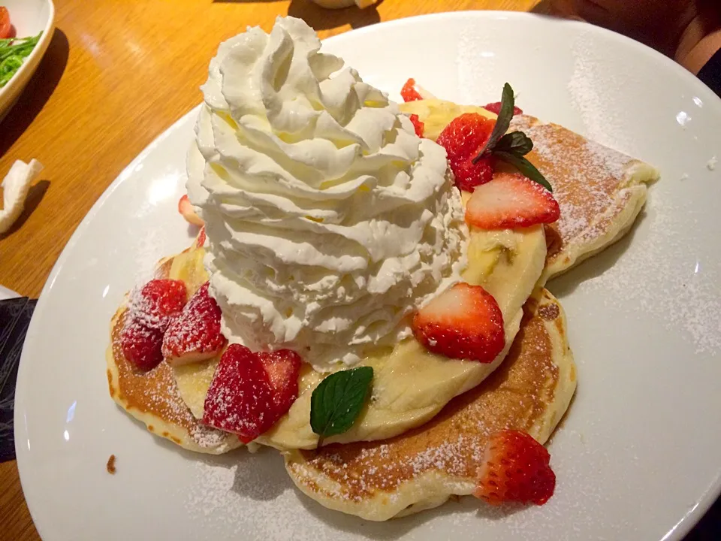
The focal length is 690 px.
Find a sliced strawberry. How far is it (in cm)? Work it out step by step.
Position in the image: (251, 391)
Edge pixels: (210, 425), (294, 352)
Size in the image = √((294 - 210)² + (425 - 352)²) = 111 px
Actual size ≈ 3.4 cm
Distance = focal length × actual size / size in the image = 690 × 3.4 / 111 = 21.1 cm
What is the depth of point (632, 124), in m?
0.258
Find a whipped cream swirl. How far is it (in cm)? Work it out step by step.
Position in the image: (316, 200)
Edge pixels: (250, 29), (373, 351)
Size in the image = √((373 - 250)² + (351 - 29)²) = 345 px
Actual size ≈ 10.0 cm
Distance = focal length × actual size / size in the image = 690 × 10.0 / 345 = 20.0 cm
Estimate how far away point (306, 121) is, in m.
0.190
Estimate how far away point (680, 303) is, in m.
0.215
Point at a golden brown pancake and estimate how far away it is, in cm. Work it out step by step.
Position in the image: (450, 430)
Edge pixels: (328, 507), (569, 354)
Size in the image = √((569 - 328)² + (507 - 354)²) = 285 px
Actual size ≈ 8.7 cm
Distance = focal length × actual size / size in the image = 690 × 8.7 / 285 = 21.1 cm
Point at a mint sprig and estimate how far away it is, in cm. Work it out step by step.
Position in the image: (511, 143)
Edge pixels: (503, 85), (549, 191)
Size in the image = √((549 - 503)² + (191 - 85)²) = 116 px
Actual size ≈ 3.9 cm
Distance = focal length × actual size / size in the image = 690 × 3.9 / 116 = 23.2 cm
